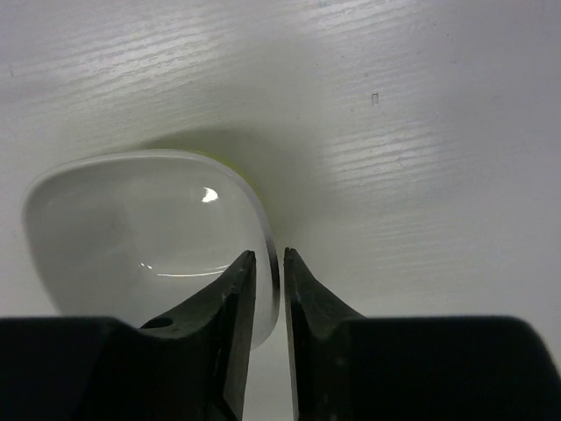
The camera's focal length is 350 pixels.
Q1. Would the white bowl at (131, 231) remain out ahead of the end effector after it moves 0.01m forward?
A1. Yep

Q2. Where's the white bowl relative to the claw, left or right?
A2. Left

